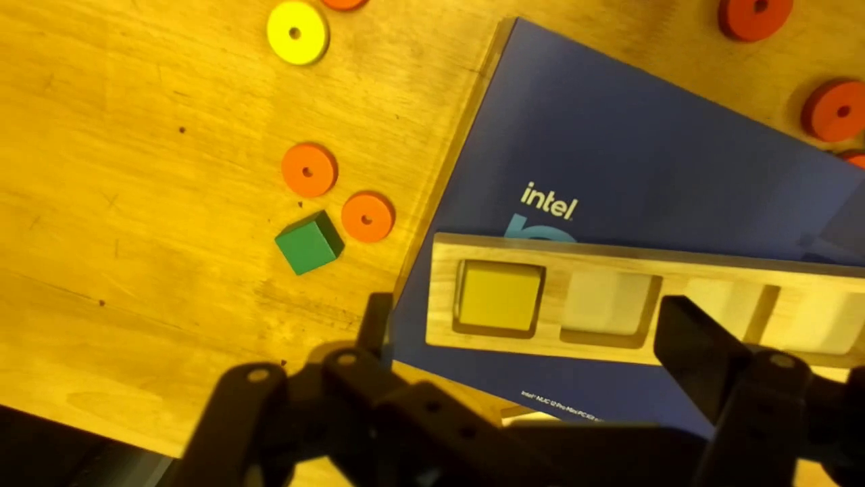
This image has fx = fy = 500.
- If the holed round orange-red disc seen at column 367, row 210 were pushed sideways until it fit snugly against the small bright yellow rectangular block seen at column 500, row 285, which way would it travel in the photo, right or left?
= right
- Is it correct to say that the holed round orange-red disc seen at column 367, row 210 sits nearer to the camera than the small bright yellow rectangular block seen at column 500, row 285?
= no
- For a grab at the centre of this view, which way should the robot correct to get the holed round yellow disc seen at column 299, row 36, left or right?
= left
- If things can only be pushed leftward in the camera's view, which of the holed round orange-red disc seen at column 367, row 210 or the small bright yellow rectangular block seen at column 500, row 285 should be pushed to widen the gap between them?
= the holed round orange-red disc
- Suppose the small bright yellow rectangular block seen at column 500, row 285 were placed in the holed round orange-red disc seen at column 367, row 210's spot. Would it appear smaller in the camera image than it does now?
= yes
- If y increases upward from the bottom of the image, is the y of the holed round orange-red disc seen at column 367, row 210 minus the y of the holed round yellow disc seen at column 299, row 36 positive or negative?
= negative
